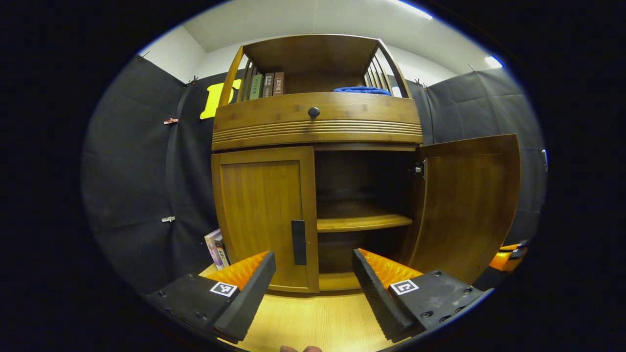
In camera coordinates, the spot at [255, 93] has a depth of 547 mm.
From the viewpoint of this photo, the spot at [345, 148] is 350 mm away.
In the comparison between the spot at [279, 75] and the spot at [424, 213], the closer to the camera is the spot at [424, 213].
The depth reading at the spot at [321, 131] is 341 mm.
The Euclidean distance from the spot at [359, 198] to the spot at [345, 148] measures 392 mm.
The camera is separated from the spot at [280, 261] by 385 mm.
